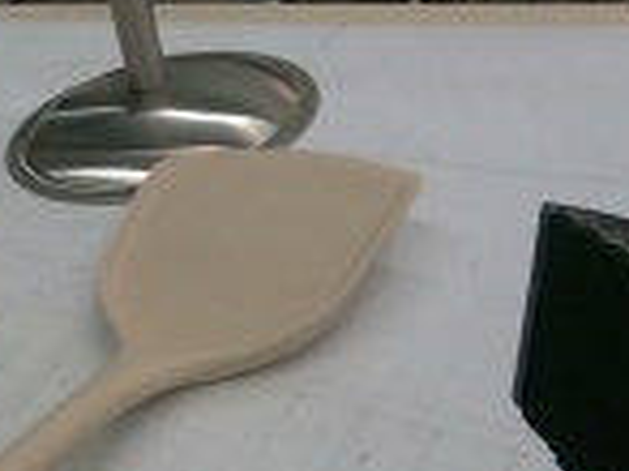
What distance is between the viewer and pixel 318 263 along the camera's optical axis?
29.6cm

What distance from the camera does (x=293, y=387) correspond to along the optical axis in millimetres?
272

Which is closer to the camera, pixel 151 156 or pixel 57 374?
pixel 57 374

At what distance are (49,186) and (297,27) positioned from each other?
0.180 meters

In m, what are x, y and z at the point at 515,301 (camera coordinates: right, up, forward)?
(0.056, -0.019, 0.294)

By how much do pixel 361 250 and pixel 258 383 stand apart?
5.3 cm

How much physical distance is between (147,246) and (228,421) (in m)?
0.079

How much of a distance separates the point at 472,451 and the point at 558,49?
240 mm

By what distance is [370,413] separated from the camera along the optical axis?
261 millimetres

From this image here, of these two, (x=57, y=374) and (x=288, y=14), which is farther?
(x=288, y=14)

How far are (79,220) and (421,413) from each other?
0.557 feet

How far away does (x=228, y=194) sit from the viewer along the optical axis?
33.0cm

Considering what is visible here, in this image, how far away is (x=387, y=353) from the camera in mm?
281

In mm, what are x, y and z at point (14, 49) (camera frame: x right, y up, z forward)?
(-184, 116, 551)

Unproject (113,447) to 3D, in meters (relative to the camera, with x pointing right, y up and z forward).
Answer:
(-0.056, -0.060, 0.257)

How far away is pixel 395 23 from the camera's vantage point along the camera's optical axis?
0.493 m

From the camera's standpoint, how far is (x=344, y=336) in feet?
0.946

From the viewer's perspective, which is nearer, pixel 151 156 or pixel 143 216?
pixel 143 216

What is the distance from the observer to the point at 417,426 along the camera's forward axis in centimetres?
25.6

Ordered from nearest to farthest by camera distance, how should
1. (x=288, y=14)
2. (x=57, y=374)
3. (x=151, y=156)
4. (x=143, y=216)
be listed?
1. (x=57, y=374)
2. (x=143, y=216)
3. (x=151, y=156)
4. (x=288, y=14)

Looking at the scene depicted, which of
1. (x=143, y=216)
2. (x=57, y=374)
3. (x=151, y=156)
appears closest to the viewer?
(x=57, y=374)

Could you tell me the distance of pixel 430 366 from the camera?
27.4cm

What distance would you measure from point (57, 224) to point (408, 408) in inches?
6.78
